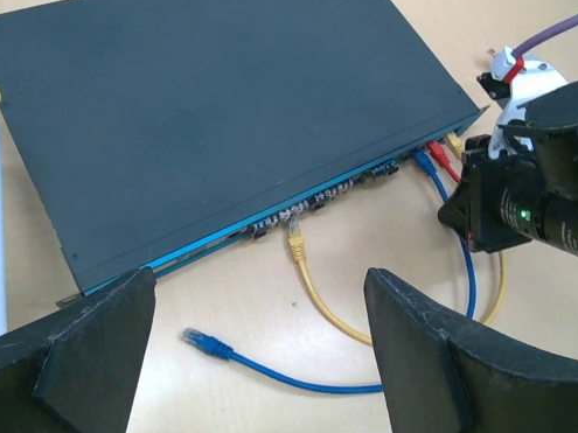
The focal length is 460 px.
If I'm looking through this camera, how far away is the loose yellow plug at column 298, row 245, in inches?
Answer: about 16.8 in
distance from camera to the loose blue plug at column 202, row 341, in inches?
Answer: about 14.7 in
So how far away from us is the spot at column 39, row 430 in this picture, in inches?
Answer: about 3.0 in
